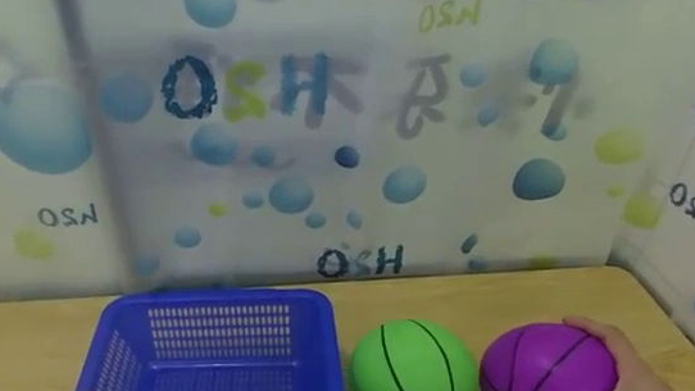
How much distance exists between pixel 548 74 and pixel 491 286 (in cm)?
31.8

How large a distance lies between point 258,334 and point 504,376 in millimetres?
274

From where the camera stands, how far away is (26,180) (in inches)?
28.01

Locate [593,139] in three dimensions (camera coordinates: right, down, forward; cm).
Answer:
(29.8, -7.4, 82.0)

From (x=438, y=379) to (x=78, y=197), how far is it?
485mm

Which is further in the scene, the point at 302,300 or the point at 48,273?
the point at 48,273

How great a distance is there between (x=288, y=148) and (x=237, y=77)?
12.0 centimetres

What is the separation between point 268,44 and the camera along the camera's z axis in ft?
2.265

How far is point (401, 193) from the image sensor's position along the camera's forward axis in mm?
825

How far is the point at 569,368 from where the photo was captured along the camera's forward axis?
1.978 feet

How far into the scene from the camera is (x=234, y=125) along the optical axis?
2.422 feet

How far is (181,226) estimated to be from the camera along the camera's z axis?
0.809 meters

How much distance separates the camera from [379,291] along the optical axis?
0.884 meters

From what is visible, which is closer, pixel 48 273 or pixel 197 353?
pixel 197 353

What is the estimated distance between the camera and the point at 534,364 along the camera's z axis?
24.14 inches

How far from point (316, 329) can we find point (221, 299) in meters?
0.119

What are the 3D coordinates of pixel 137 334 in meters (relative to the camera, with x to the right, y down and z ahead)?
(-0.247, 0.183, 0.685)

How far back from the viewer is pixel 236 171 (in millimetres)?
779

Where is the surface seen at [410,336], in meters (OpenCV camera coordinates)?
(0.062, 0.157, 0.622)

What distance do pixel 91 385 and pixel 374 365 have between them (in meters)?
0.291
